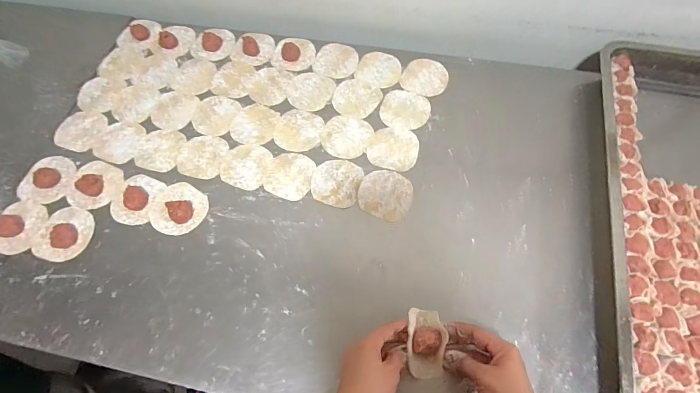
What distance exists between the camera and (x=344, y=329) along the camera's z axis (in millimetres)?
471

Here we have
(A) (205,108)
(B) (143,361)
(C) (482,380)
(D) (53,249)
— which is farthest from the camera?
(A) (205,108)

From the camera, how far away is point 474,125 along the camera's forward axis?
60.2 cm

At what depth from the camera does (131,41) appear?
698mm

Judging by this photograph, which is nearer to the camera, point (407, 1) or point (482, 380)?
point (482, 380)

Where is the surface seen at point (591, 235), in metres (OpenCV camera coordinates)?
(0.339, 0.055, 0.512)

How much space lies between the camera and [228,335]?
1.570 ft

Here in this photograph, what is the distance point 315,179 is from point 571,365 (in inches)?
16.36

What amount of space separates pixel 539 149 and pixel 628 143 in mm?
115

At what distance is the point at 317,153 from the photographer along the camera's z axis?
1.924 ft

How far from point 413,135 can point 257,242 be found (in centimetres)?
29.8

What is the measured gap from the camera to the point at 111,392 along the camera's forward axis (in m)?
0.89

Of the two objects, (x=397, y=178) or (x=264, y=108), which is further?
(x=264, y=108)

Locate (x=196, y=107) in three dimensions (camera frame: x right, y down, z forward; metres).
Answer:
(-0.267, -0.155, 0.633)

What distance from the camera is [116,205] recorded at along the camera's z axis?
0.55 metres

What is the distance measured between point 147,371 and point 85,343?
9.3 centimetres

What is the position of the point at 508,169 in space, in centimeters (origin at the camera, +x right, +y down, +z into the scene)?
(24.6, -4.2, 56.7)

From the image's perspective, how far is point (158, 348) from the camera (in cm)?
47.2

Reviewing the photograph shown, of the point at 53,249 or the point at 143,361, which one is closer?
the point at 143,361

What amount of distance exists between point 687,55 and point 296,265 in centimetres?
73.0

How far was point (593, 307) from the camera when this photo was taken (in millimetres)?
469

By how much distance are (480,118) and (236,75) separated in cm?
43.7

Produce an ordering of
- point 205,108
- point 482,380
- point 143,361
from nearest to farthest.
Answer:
point 482,380 < point 143,361 < point 205,108
